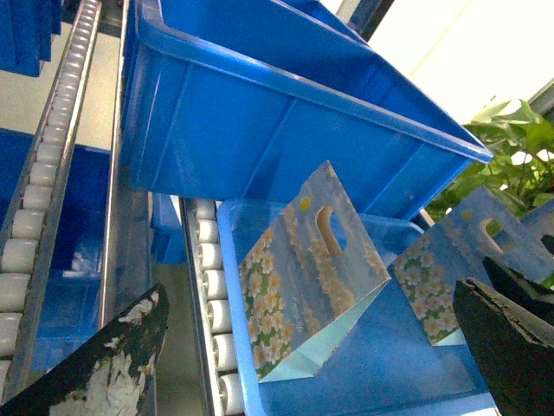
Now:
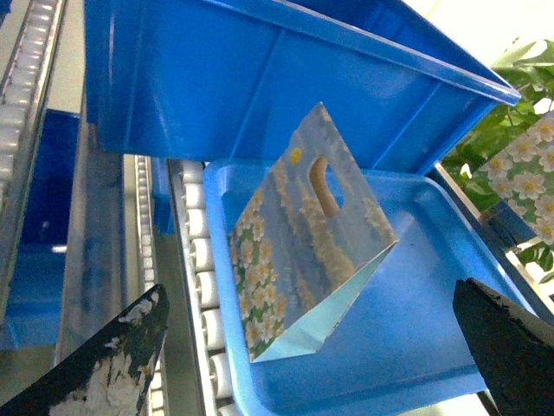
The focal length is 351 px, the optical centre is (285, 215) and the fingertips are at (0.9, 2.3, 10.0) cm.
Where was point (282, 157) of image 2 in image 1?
[292, 202]
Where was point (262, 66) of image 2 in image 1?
[275, 125]
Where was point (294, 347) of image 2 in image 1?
[296, 370]
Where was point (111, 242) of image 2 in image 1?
[138, 271]
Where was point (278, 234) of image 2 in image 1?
[286, 268]
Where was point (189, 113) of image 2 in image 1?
[208, 160]
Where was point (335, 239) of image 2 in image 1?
[338, 274]
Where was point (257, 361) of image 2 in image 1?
[263, 382]
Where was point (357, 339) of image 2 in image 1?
[351, 365]
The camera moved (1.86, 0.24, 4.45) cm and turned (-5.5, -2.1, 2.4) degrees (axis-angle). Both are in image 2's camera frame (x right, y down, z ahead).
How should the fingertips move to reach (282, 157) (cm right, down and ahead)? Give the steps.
Same point in image 1: (292, 202)
Lens distortion: small
With the camera's turn undone = (292, 202) rotated by (5.5, 2.1, -2.4) degrees = (304, 167)
Parallax in x = 304 - 282 = 22 px
Pixels from centre = 304 - 285 = 19 px
Depth = (focal length × move right - pixels from centre × move ahead) / parallax = (351 × 1.86 - 19 × 4.45) / 22 = (652.86 - 84.55) / 22 = 568.31 / 22 = 25.8 cm
Right of the camera = (x - centre x) × depth / focal length = (282 - 285) × 25.8 / 351 = -0.2 cm
Down from the camera = (y - centre y) × depth / focal length = (157 - 215) × 25.8 / 351 = -4.3 cm
From the fingertips = (right, down, depth) - fingertips = (-0.2, -4.3, 25.8) - (0.9, 2.3, 10.0) = (-1.1, -6.6, 15.8) cm
Between the fingers? no
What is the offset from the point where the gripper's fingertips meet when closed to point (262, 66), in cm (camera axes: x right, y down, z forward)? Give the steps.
Same point in image 1: (275, 125)
Lens distortion: small
With the camera's turn undone = (275, 125) rotated by (5.5, 2.1, -2.4) degrees = (283, 88)
Parallax in y = 88 - 66 = 22 px
Pixels from centre = 88 - 215 = -127 px
Depth = (focal length × move down - pixels from centre × move ahead) / parallax = (351 × 0.24 - (-127) × 4.45) / 22 = (84.24 - (-565.15)) / 22 = 649.39 / 22 = 29.5 cm
Right of the camera = (x - centre x) × depth / focal length = (262 - 285) × 29.5 / 351 = -1.9 cm
Down from the camera = (y - centre y) × depth / focal length = (66 - 215) × 29.5 / 351 = -12.5 cm
From the fingertips = (right, down, depth) - fingertips = (-1.9, -12.5, 29.5) - (0.9, 2.3, 10.0) = (-2.8, -14.8, 19.5) cm
Between the fingers? no
